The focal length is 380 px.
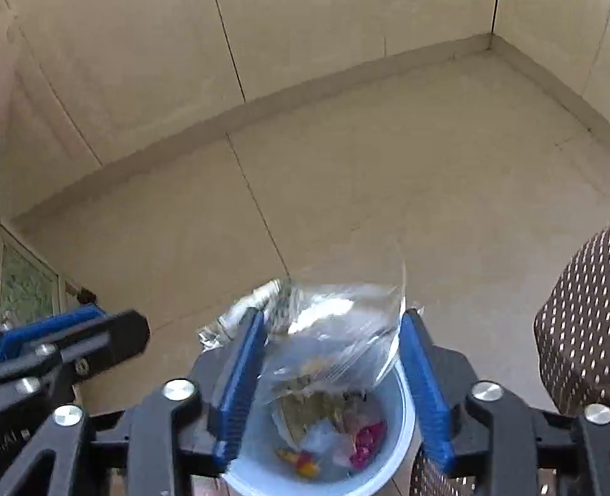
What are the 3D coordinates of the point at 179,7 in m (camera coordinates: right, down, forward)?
(-0.279, -0.508, 0.681)

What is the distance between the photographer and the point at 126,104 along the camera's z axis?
816 millimetres

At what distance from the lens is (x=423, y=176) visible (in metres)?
0.856

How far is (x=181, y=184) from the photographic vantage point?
949 mm

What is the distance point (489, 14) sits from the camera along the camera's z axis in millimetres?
975

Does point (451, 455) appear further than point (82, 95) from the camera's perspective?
No

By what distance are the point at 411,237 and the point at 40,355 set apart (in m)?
0.754

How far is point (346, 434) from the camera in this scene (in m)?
0.540

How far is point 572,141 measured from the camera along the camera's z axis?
2.783 ft

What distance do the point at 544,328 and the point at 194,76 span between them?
0.872 metres

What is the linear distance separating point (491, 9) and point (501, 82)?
0.840 feet

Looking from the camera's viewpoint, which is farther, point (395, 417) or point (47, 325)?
point (395, 417)

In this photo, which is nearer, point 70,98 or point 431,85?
point 70,98

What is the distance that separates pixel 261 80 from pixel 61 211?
2.252 ft

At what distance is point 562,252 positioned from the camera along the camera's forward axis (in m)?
0.700

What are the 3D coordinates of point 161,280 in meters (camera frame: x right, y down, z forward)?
(-0.317, 0.074, 0.814)

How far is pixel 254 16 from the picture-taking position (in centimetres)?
76.6

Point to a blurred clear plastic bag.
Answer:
(332,334)
